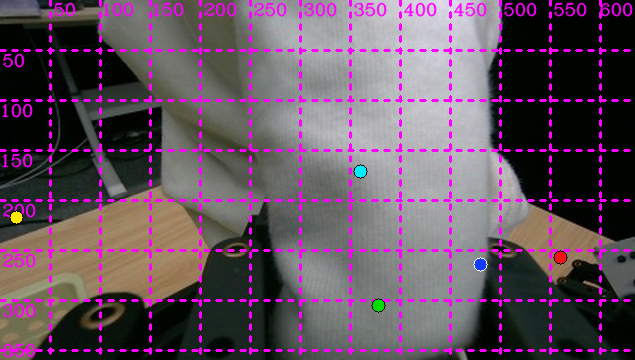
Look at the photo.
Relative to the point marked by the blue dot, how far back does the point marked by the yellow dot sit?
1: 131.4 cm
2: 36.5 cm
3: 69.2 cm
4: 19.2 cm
1
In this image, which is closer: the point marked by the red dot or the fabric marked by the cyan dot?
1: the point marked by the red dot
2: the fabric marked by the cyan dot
2
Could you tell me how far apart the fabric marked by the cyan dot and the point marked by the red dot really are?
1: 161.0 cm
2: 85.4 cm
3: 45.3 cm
3
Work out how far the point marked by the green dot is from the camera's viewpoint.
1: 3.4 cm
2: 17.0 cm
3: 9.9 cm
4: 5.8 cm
4
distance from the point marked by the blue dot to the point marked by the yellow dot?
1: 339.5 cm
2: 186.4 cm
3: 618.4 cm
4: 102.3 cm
2
